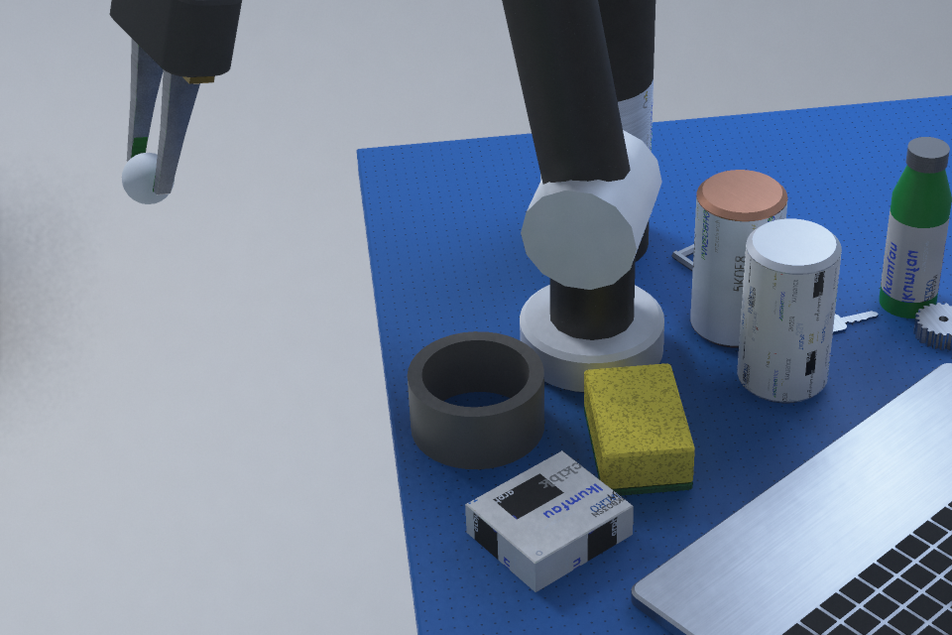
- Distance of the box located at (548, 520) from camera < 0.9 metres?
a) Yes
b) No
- b)
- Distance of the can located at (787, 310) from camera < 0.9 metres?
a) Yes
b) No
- b)
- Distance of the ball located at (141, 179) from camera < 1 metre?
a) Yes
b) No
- b)
